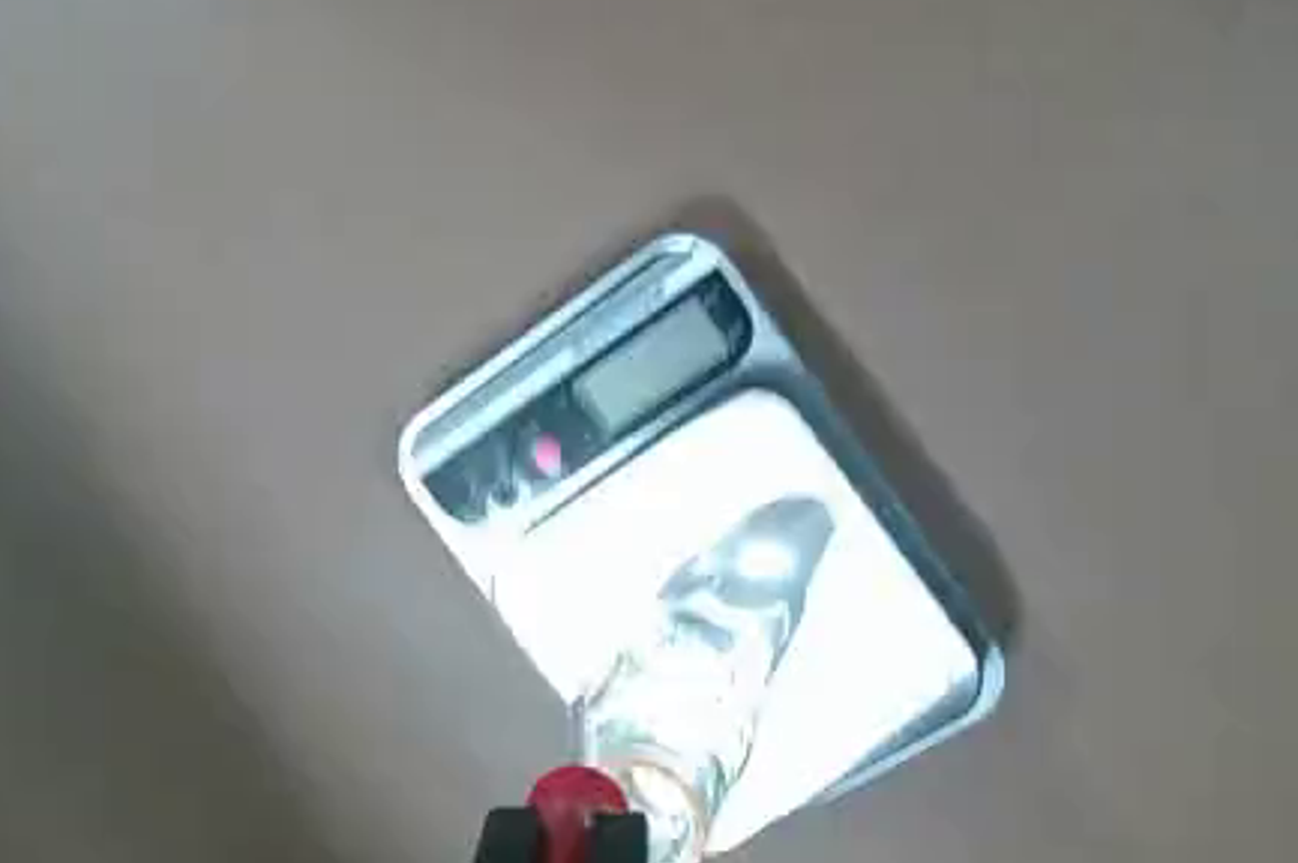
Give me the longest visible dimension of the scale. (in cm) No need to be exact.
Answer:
20
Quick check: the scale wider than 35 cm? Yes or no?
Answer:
No
